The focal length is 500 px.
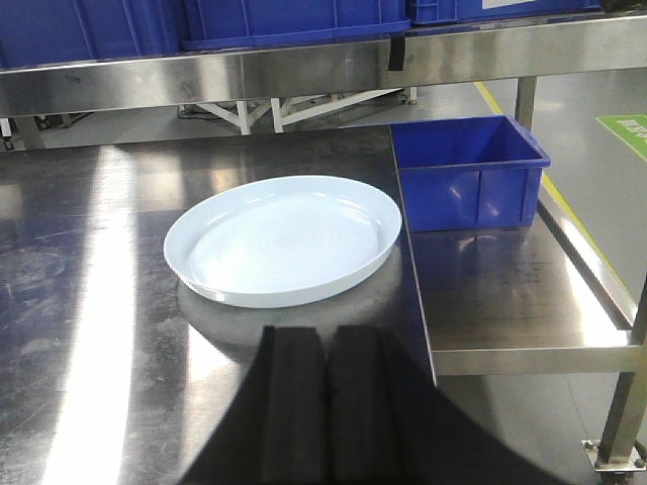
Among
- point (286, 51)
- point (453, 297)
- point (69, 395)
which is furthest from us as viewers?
point (453, 297)

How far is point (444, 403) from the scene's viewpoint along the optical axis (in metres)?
0.085

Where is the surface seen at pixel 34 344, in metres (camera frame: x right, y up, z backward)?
(-0.183, -0.076, -0.321)

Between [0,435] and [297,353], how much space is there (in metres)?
0.238

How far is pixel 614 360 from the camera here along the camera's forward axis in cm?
81.7

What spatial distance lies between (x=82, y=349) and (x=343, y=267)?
0.578 ft

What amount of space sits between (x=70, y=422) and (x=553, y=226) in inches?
43.20

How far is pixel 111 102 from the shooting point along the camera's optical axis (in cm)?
64.3

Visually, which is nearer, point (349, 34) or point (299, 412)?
point (299, 412)

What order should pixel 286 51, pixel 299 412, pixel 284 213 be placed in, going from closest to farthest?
pixel 299 412
pixel 284 213
pixel 286 51

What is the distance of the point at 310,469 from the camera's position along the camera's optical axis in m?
0.072

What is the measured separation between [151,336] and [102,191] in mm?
274

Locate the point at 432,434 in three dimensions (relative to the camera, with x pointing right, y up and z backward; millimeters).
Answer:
(16, -31, -75)

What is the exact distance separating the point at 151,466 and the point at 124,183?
0.378m

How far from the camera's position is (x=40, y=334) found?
329 mm

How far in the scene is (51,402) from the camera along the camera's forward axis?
27.5cm

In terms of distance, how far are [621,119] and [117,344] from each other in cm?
275.8

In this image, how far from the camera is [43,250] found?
1.411 ft

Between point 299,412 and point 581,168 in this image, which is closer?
point 299,412

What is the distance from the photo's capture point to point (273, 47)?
61.0 centimetres

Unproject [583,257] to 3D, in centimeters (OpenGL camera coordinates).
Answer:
(52.0, -6.4, -101.0)

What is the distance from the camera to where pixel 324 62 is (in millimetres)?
595

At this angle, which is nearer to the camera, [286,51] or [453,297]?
[286,51]
